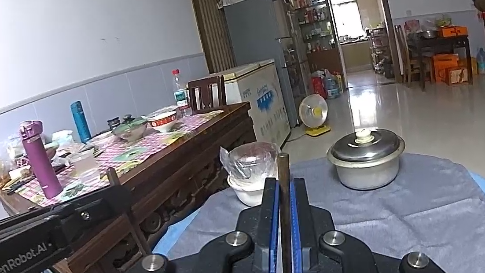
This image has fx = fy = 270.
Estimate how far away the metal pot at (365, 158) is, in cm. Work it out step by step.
Actual size ~ 16.6 cm
Opposite edges: (355, 131), (385, 185)
Apparent size = sqrt((385 - 355)**2 + (185 - 131)**2) = 62 px
Distance = focal length * actual size / apparent size = 270 * 16.6 / 62 = 72.3 cm
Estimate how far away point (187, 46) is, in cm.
249.0
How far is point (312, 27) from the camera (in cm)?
476.5
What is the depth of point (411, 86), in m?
4.015
